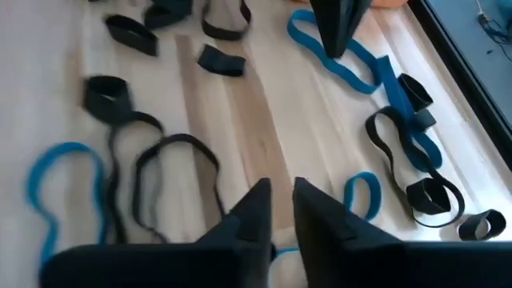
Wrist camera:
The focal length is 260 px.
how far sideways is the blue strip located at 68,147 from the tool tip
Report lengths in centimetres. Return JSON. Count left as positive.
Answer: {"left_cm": 16.6}
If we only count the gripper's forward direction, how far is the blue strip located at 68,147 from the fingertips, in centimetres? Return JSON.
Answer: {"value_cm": 9.8}
